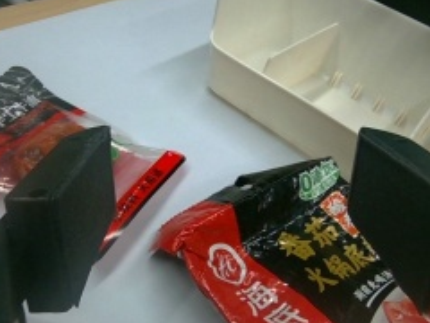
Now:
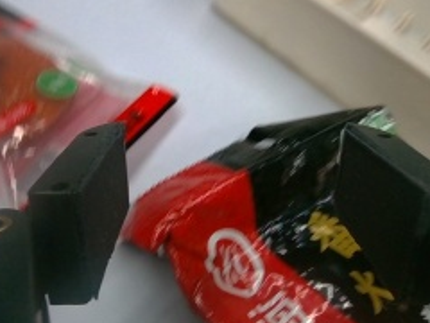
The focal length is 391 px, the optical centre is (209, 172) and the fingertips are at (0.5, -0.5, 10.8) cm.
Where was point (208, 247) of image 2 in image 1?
[208, 253]
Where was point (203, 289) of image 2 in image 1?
[206, 278]
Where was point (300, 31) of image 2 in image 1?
[271, 106]
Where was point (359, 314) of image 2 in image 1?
[309, 293]
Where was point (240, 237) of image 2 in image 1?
[230, 249]
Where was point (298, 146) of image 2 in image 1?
[268, 187]
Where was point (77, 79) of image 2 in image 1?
[117, 148]
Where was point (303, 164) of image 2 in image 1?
[272, 199]
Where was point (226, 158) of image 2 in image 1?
[219, 198]
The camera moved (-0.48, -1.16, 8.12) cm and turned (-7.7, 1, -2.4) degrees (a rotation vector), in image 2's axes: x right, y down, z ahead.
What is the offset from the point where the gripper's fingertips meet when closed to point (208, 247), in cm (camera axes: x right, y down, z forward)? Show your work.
Match in image 1: (208, 253)
Lens distortion: small
Without the rotation = (208, 253) rotated by (7.7, -1, 2.4) degrees = (199, 199)
Shift in y = 199 - 247 = -48 px
Pixels from centre = 199 - 172 = 27 px
Depth = (focal length · move down - pixels from centre · move ahead) / shift = (391 · (-1.16) - 27 · 8.12) / (-48) = (-453.56 - 219.24) / (-48) = -672.8 / (-48) = 14.0 cm
Right of the camera = (x - centre x) · depth / focal length = (208 - 209) · 14.0 / 391 = 0.0 cm
Down from the camera = (y - centre y) · depth / focal length = (247 - 172) · 14.0 / 391 = 2.7 cm
From the fingertips = (right, down, depth) - fingertips = (0.0, 2.7, 14.0) - (0.5, -0.5, 10.8) = (-0.5, 3.2, 3.2) cm
Between the fingers? no
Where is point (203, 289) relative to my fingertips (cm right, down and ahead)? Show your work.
Match in image 1: (206, 278)
Lens distortion: small
Without the rotation = (206, 278) rotated by (7.7, -1, 2.4) degrees = (196, 223)
Shift in y = 223 - 289 = -66 px
Pixels from centre = 223 - 172 = 51 px
Depth = (focal length · move down - pixels from centre · move ahead) / shift = (391 · (-1.16) - 51 · 8.12) / (-66) = (-453.56 - 414.12) / (-66) = -867.68 / (-66) = 13.1 cm
Right of the camera = (x - centre x) · depth / focal length = (203 - 209) · 13.1 / 391 = -0.2 cm
Down from the camera = (y - centre y) · depth / focal length = (289 - 172) · 13.1 / 391 = 3.9 cm
From the fingertips = (right, down, depth) - fingertips = (-0.2, 3.9, 13.1) - (0.5, -0.5, 10.8) = (-0.7, 4.4, 2.3) cm
Between the fingers? no
